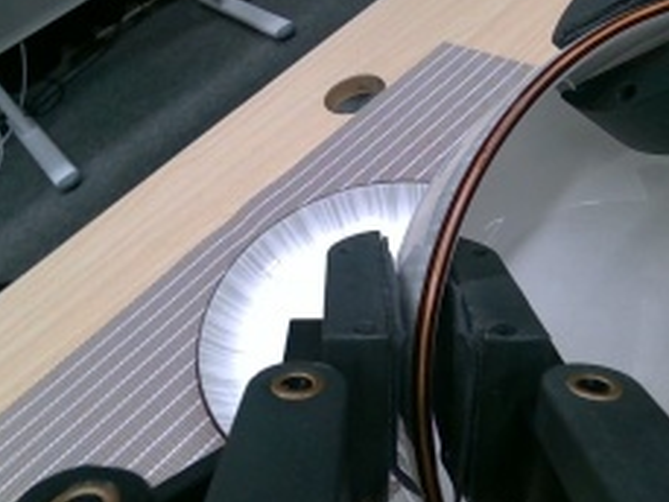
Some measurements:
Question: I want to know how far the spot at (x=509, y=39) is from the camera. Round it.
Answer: about 49 cm

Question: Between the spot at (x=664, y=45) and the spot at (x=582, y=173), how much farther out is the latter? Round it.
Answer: about 3 cm

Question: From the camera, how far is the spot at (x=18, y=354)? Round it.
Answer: about 42 cm

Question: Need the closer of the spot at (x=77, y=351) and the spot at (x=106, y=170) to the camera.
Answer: the spot at (x=77, y=351)

